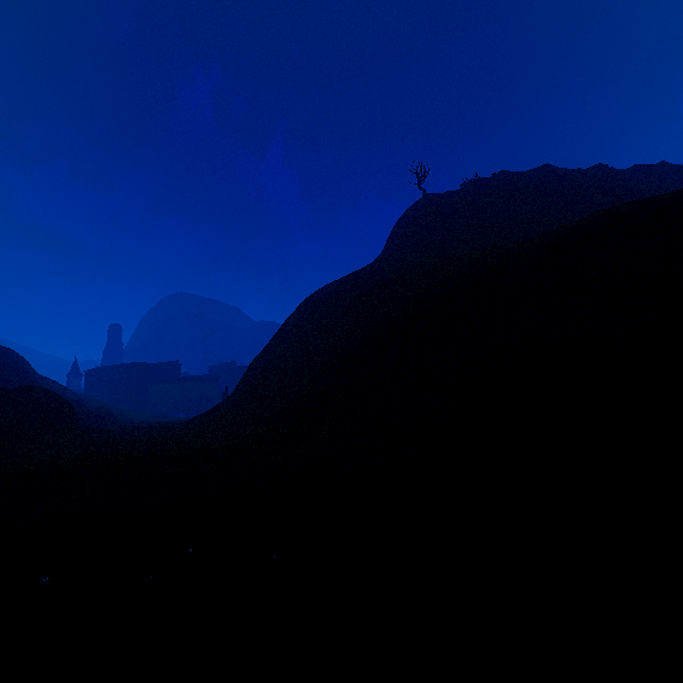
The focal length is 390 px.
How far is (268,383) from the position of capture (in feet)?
82.2

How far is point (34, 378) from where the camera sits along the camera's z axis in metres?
41.7

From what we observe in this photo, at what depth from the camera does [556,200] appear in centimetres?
3164

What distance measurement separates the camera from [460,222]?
108 feet

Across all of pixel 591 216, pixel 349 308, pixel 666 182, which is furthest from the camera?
pixel 666 182

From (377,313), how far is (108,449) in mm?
13749

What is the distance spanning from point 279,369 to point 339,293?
7547 millimetres

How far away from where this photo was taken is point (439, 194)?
123 ft

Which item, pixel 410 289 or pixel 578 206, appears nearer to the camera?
pixel 410 289

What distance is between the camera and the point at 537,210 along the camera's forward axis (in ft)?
101

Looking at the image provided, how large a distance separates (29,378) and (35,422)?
2409cm

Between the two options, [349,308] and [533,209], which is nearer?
[349,308]

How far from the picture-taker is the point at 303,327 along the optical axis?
28463mm

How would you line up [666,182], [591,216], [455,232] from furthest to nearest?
[666,182]
[455,232]
[591,216]

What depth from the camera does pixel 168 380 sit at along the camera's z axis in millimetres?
76877

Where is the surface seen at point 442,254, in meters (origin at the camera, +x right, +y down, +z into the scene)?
(6.90, -6.02, 26.55)

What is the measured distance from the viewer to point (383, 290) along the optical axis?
76.4ft

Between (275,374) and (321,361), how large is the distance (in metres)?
5.79

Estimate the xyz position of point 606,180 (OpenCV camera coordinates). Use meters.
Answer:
(22.98, -14.02, 33.92)

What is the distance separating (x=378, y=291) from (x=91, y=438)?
60.6 ft

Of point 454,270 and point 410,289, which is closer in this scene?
point 454,270

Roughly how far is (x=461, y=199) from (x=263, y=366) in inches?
932

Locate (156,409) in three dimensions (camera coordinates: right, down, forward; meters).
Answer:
(-37.19, 13.64, 76.73)
